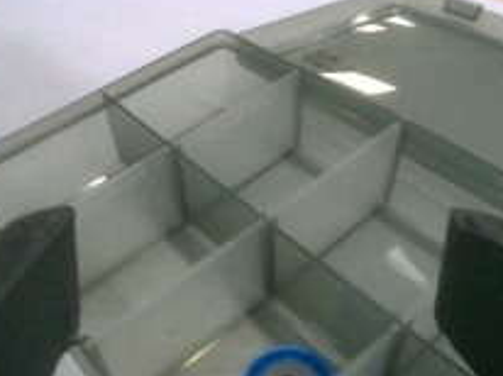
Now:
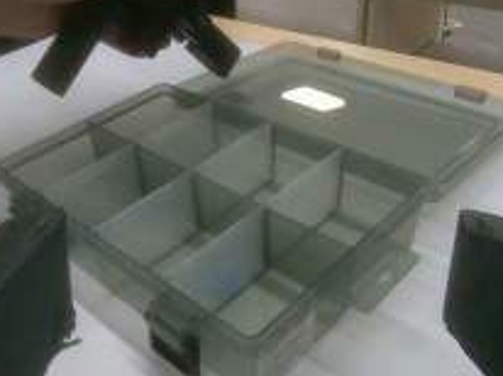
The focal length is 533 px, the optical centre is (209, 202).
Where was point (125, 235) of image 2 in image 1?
[141, 339]
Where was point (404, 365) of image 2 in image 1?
out of view
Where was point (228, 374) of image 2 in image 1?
out of view
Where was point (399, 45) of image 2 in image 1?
out of view
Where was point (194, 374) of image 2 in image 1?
out of view
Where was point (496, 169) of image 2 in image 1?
out of view
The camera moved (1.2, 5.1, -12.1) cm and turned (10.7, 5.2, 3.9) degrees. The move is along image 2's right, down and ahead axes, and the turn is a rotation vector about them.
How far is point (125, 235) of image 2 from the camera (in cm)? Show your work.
Match in image 1: (141, 339)
Lens distortion: small
Corrected for the turn = (141, 339) rotated by (-10.7, -5.2, -3.9) degrees = (98, 462)
Parallax in y = 462 - 235 = 227 px
Pixels from centre = 462 - 202 = 260 px
Depth = (focal length · move down - pixels from centre · move ahead) / parallax = (533 · 5.1 - 260 · (-12.1)) / 227 = (2718.3 - (-3146)) / 227 = 5864.3 / 227 = 25.8 cm
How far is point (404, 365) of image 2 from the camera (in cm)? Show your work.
Match in image 1: out of view, so can't triangulate
Depth ≈ 22.2 cm
